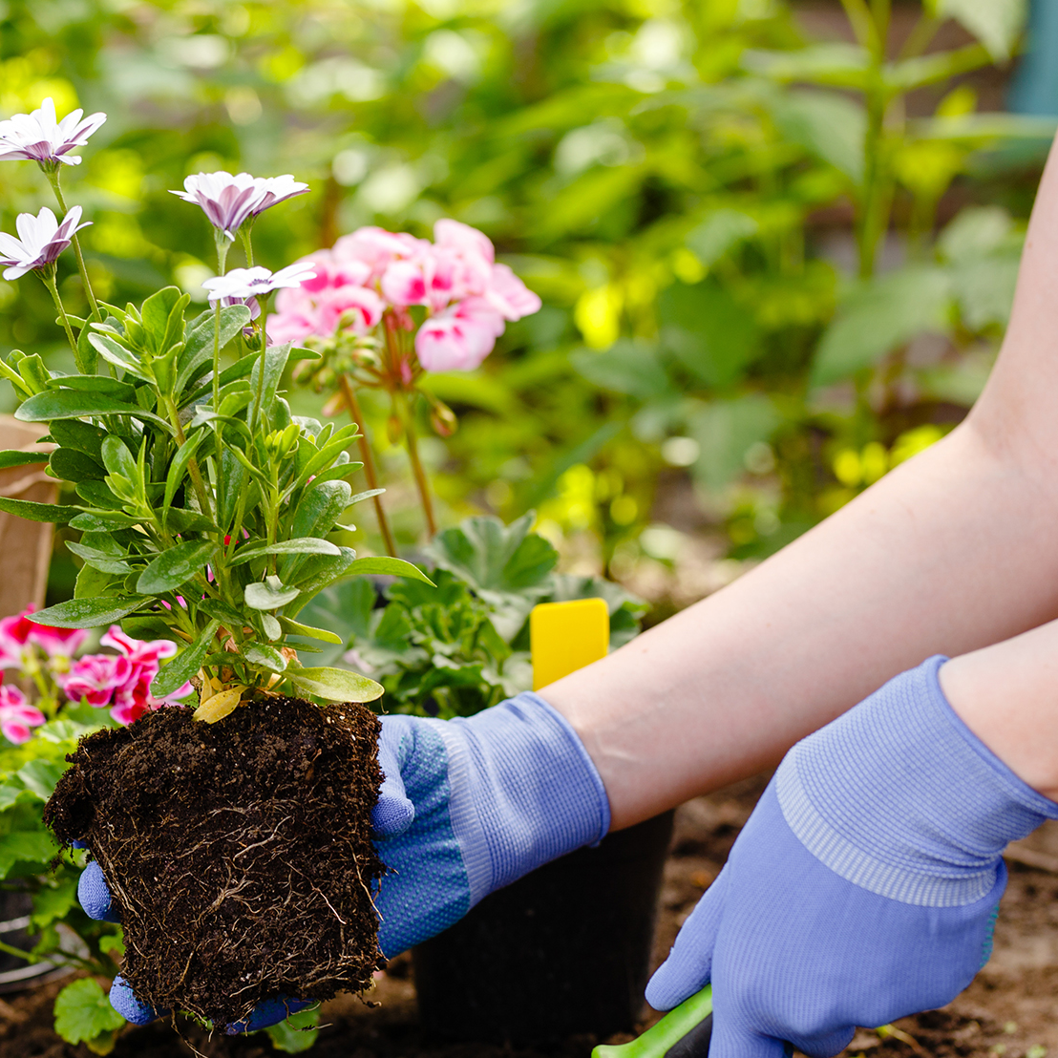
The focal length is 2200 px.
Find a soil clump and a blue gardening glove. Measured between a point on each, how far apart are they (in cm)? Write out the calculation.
Soil clump: at (232, 852), depth ~ 79.2 cm
Blue gardening glove: at (448, 823), depth ~ 87.2 cm
Difference across the image ~ 8.4 cm
Depth difference = 87.2 - 79.2 = 8.0 cm
Distance = sqrt(difference across the image**2 + depth difference**2) = sqrt(8.4**2 + 8.0**2) = 11.6 cm
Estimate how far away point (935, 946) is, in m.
0.788
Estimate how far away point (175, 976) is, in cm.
80.3
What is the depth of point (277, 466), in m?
0.780
